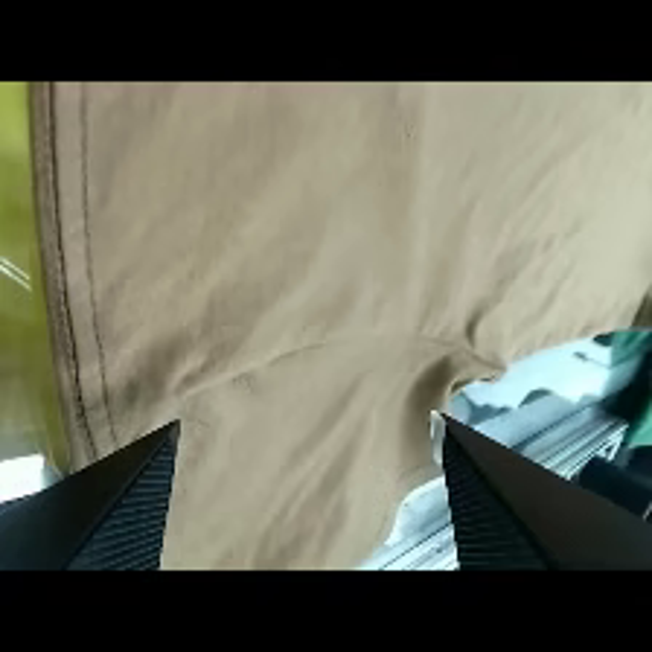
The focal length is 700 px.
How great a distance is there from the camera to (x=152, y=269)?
0.18 metres

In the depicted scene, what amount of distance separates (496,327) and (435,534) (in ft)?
0.55

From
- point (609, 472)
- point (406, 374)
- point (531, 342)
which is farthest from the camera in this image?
point (609, 472)

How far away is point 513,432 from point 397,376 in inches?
9.47

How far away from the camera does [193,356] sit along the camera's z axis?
20.2cm

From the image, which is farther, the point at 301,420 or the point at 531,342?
the point at 531,342

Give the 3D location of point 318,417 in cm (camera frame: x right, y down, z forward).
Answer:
(0.6, 3.2, 28.1)

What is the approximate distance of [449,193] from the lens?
28.5 centimetres

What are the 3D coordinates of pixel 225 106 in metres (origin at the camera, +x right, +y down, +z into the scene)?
(-0.020, -0.058, 0.175)

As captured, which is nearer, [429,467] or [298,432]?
[298,432]

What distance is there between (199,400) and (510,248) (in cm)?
21.2

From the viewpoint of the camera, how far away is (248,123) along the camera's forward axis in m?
0.18

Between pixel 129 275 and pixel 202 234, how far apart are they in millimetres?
24

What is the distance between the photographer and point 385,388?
1.037 ft

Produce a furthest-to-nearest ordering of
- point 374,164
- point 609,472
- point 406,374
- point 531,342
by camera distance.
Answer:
point 609,472 → point 531,342 → point 406,374 → point 374,164

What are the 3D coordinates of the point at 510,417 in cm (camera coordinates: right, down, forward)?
(15.0, 5.8, 50.6)

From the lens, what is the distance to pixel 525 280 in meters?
0.40

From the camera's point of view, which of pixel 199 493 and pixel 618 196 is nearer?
pixel 199 493

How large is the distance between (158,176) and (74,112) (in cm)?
2.8

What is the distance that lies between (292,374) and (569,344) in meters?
0.36

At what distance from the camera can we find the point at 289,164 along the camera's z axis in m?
0.20

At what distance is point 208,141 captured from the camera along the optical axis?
0.17 m

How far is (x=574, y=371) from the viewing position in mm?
592
